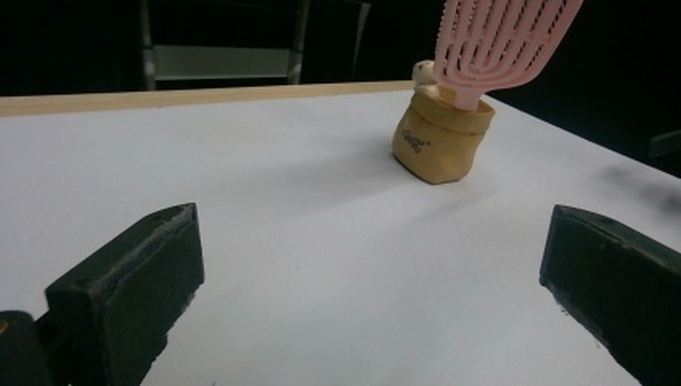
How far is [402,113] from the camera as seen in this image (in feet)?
1.654

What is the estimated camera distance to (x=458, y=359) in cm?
18.6

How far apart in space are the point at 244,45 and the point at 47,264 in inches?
68.84

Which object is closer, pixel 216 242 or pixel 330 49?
pixel 216 242

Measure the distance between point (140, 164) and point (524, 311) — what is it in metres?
0.299

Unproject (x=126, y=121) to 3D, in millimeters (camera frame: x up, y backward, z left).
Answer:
(66, -322, 199)

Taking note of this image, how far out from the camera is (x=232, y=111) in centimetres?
38.7

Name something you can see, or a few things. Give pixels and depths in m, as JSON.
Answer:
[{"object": "pouch", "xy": [440, 135], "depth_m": 0.314}]

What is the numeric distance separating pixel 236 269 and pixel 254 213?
0.181ft

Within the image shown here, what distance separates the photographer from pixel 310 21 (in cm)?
191.6

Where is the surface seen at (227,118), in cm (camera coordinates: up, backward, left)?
(7.9, -37.2, 11.9)

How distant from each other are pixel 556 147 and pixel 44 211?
599mm

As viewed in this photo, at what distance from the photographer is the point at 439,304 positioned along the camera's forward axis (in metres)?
0.215

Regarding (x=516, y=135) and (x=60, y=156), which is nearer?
(x=60, y=156)

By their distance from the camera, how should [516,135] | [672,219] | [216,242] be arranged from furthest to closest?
[516,135] > [672,219] > [216,242]

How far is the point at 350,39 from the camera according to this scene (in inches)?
83.84

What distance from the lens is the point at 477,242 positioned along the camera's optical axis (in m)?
0.279

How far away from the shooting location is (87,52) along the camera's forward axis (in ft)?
3.629
